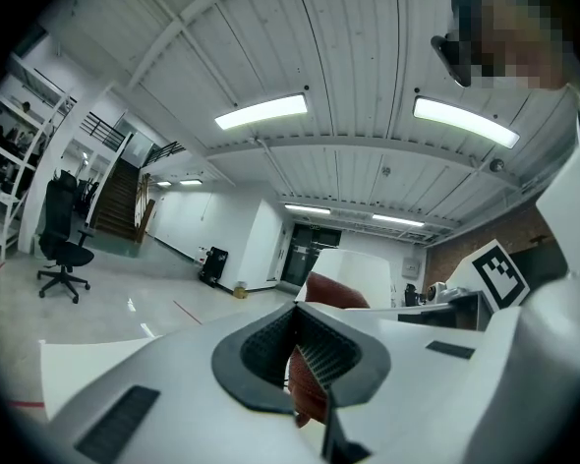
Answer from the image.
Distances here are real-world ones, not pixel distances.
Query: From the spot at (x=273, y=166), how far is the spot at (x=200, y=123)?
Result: 1.629 metres
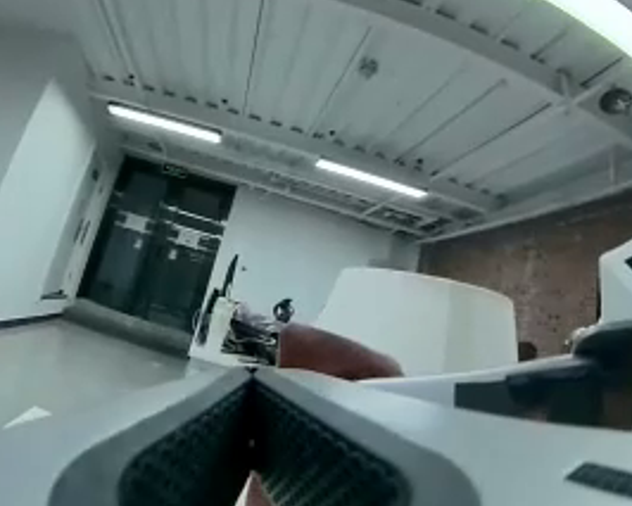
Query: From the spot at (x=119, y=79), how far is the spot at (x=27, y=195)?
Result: 1.538 metres
